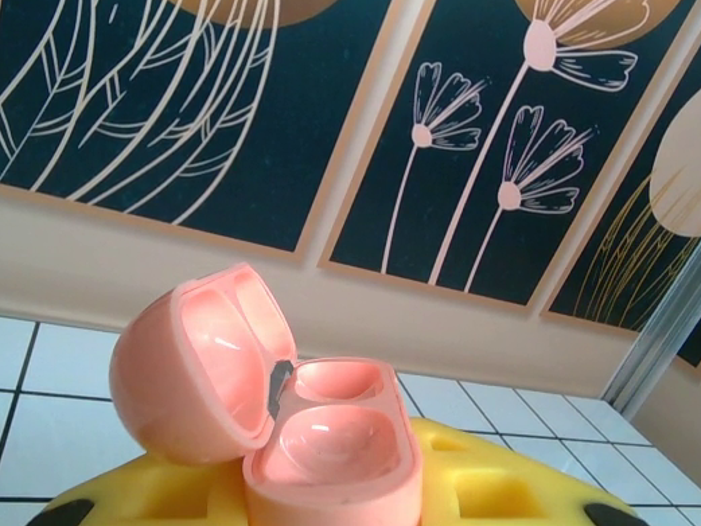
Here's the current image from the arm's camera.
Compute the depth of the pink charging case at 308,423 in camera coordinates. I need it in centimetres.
It's 7.5 centimetres away.
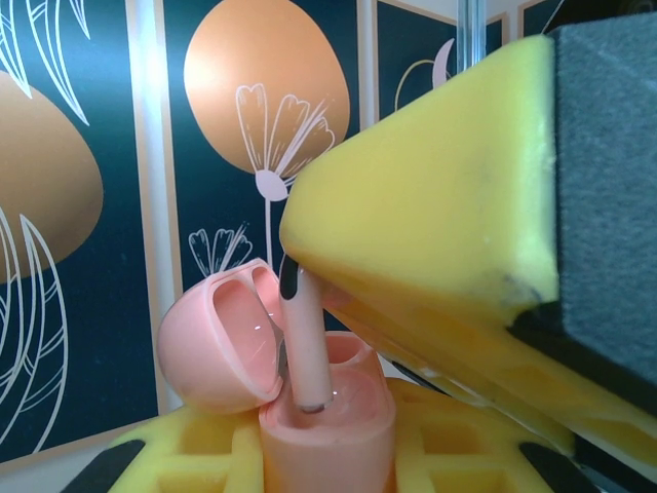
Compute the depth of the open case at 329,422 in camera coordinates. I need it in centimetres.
It's 6.4 centimetres away.
